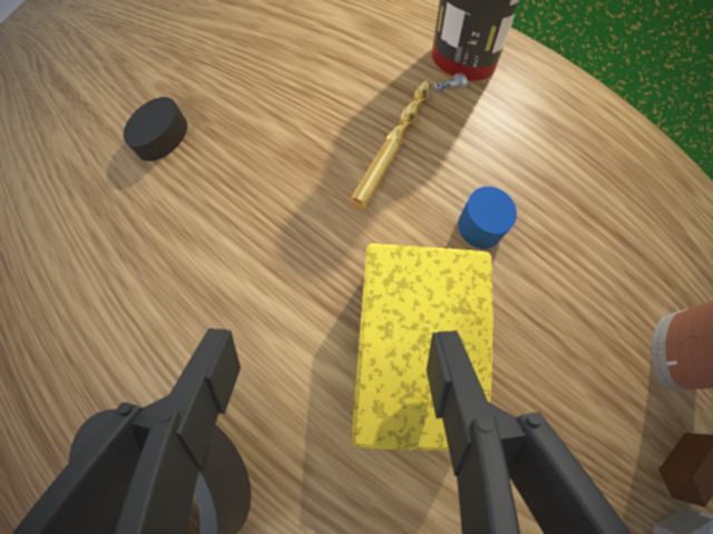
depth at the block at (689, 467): 12 centimeters
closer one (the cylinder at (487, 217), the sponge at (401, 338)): the sponge
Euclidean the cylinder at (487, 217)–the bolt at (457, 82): 12 centimeters
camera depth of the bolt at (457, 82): 23 centimeters
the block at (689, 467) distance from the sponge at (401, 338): 21 centimeters
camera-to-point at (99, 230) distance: 21 centimeters
